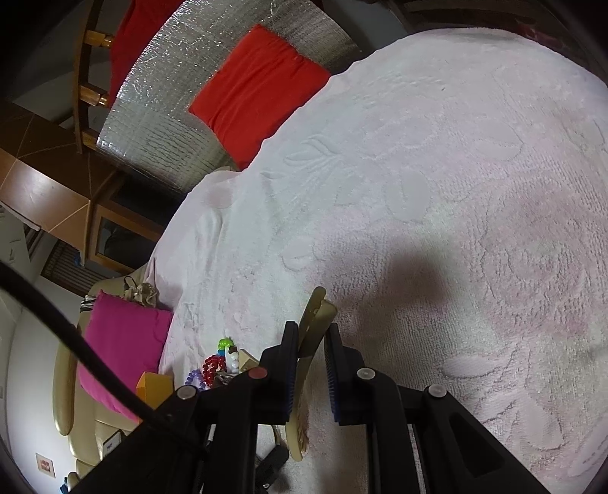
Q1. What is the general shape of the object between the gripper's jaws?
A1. It is long and narrow, like a slim strip.

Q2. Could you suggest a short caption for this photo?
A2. A black gripper reaches toward a slim yellowish object over a patterned cloth, with cushions in the background.

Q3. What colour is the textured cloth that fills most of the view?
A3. The textured cloth is white.

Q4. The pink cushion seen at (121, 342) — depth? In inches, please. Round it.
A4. 19

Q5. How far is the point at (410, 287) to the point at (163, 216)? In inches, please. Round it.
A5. 42

